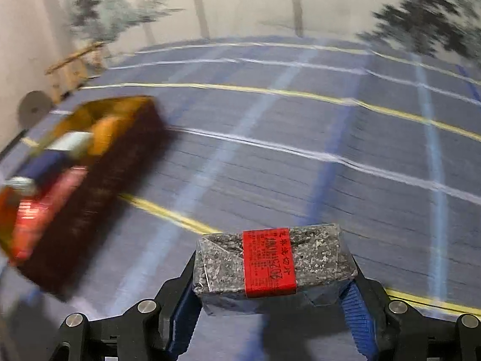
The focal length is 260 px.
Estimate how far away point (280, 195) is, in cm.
21.0
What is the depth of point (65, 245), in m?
0.17
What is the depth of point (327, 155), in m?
0.24
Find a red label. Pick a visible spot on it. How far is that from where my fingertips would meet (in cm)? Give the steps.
Where the fingertips would meet: pixel (273, 259), depth ≈ 12.9 cm
Red label: pixel (266, 249), depth ≈ 9.8 cm
Forward = object depth - fingertip depth = 9.8 - 12.9 = -3.1 cm
Right of the fingertips ≈ -0.3 cm
Down from the fingertips ≈ -1.3 cm
Total distance = √(forward² + right² + down²) = √((-3.1)² + (-0.3)² + (-1.3)²) = 3.4 cm
